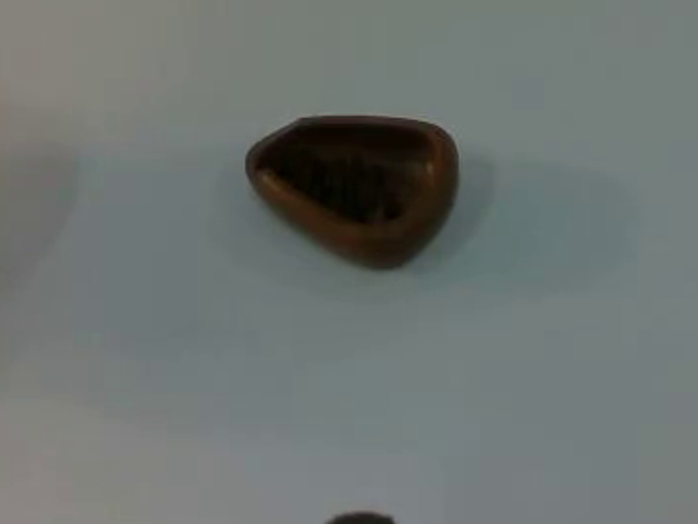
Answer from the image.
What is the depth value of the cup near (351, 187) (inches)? Depth: 20.8 in.
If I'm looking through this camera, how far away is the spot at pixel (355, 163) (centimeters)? 53.1 cm.
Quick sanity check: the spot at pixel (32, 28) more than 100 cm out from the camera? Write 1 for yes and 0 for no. 0
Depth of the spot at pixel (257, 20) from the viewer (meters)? 0.632 m from the camera.
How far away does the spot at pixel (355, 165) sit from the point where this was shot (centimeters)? It's about 53.1 cm away.
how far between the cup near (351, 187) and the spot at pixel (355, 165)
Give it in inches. I'd say 0.4 in.
